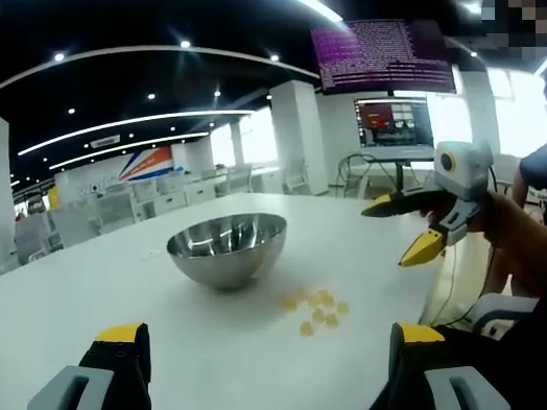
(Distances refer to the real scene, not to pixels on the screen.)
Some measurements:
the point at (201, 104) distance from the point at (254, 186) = 336.6 centimetres.
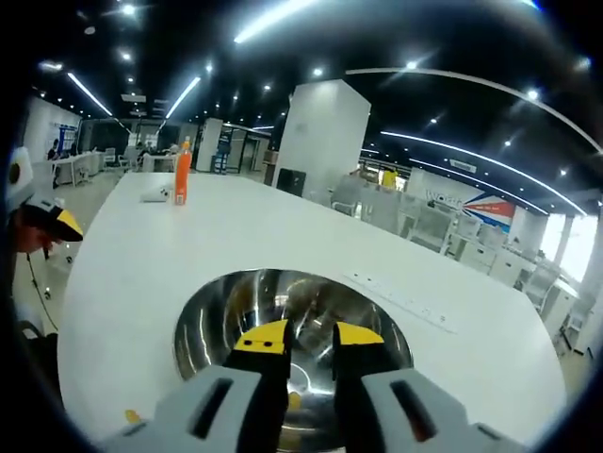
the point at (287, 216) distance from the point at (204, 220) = 37.2 centimetres.
